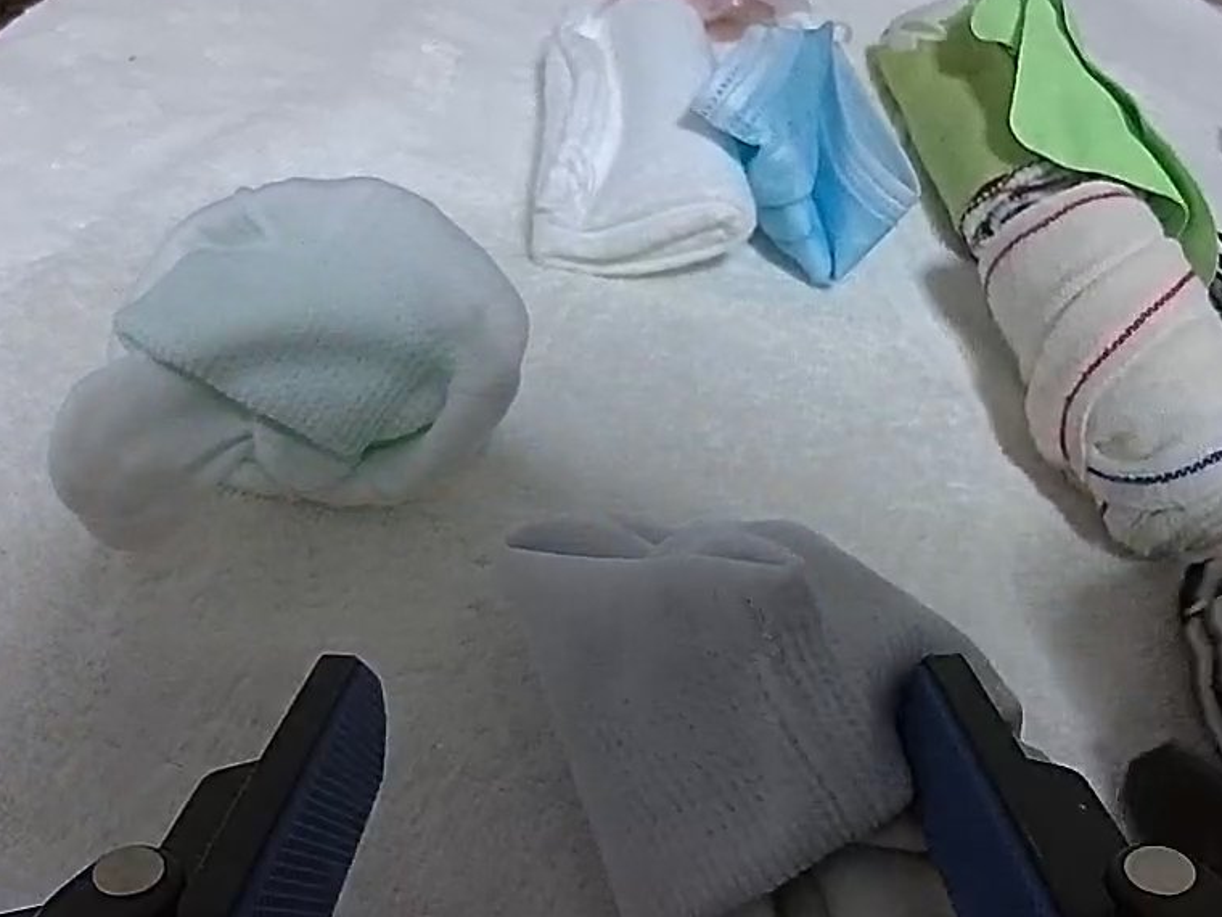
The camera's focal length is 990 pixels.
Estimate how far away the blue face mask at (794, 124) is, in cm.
23.1
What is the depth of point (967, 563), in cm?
18.3
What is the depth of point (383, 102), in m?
0.247
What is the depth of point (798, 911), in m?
0.104
